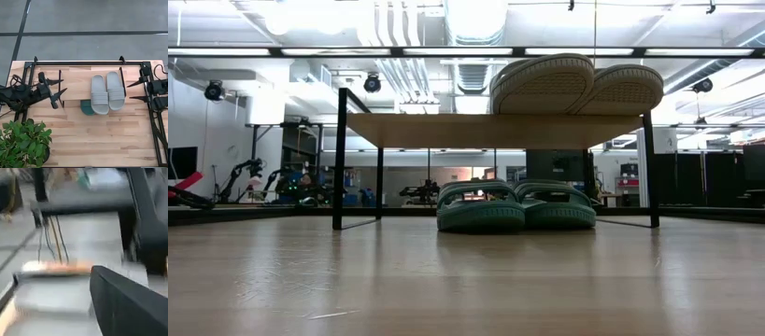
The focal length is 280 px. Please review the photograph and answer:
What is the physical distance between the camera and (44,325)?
387 mm

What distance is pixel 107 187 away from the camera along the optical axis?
1151 millimetres

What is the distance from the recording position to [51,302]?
1.371ft

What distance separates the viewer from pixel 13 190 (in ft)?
14.934

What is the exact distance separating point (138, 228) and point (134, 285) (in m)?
0.593

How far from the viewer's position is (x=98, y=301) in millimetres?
102

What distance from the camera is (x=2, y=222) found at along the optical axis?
4.240 m

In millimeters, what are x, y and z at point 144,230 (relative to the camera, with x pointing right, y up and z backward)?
(125, 48, -658)

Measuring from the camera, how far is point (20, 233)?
3.722 meters

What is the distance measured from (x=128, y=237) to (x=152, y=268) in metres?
0.371

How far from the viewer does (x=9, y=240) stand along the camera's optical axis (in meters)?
3.542

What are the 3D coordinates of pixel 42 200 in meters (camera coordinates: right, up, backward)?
(-0.170, 0.213, -1.151)

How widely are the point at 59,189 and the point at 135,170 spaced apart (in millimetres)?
631

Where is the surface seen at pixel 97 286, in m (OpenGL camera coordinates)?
(0.004, -0.012, -0.103)

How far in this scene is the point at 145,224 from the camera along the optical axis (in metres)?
0.665
